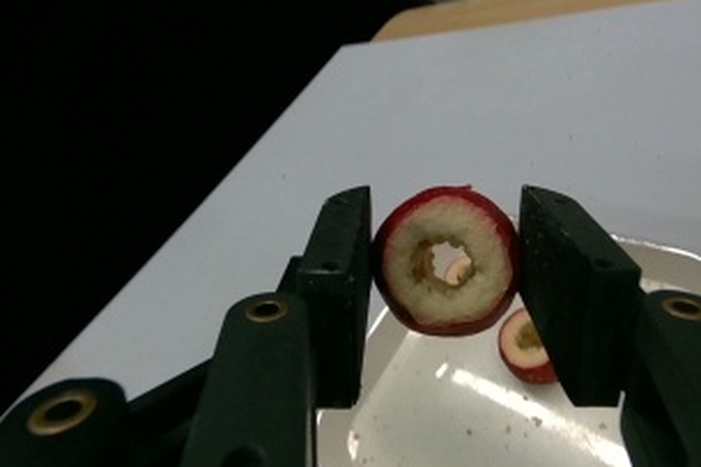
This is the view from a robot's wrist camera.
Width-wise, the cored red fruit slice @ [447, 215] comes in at 2.3 centimeters.
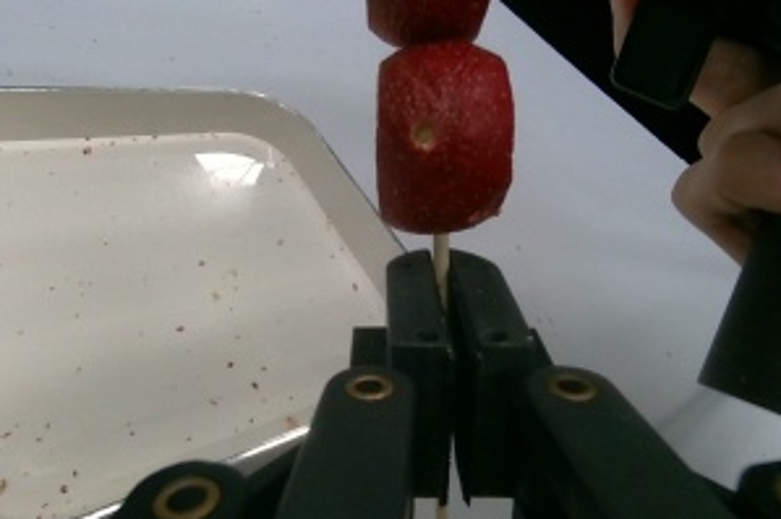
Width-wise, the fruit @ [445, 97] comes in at 2.0 centimeters.
